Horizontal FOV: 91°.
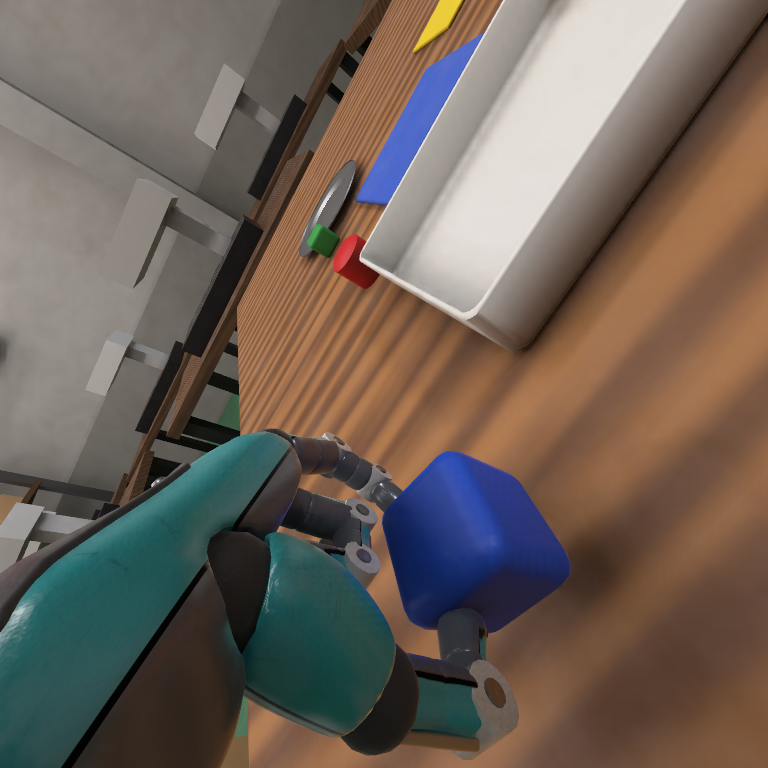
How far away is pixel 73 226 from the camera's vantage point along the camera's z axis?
11.661 feet

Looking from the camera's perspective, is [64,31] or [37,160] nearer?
[64,31]

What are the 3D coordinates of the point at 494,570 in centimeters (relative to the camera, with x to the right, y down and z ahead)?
(2.3, 3.9, 7.8)

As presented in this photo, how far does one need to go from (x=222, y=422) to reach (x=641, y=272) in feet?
16.076

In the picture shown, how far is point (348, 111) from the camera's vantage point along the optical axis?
0.762m

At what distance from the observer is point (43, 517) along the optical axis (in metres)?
2.027

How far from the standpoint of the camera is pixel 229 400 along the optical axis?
4.713 metres

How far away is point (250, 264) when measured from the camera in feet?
4.703

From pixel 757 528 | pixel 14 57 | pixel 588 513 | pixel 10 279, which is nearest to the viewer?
pixel 757 528

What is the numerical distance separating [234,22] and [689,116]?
4.660 metres

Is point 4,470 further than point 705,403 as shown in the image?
Yes

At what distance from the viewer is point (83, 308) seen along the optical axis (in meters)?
3.863

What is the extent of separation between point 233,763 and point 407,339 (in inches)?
61.85

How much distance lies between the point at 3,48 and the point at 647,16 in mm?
4830

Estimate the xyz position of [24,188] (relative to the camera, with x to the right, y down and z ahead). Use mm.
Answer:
(-3183, -1731, 3329)

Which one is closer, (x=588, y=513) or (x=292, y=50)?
(x=588, y=513)

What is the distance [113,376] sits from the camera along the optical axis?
2.580m

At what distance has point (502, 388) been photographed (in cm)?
16.6

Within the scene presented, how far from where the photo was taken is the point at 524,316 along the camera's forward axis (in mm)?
153

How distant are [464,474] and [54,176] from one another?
4794 mm

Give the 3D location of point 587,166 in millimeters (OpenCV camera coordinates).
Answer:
(72, -77, 133)

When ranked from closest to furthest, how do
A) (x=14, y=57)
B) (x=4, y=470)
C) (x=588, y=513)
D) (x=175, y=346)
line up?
(x=588, y=513) < (x=175, y=346) < (x=14, y=57) < (x=4, y=470)

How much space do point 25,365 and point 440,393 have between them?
5284 mm
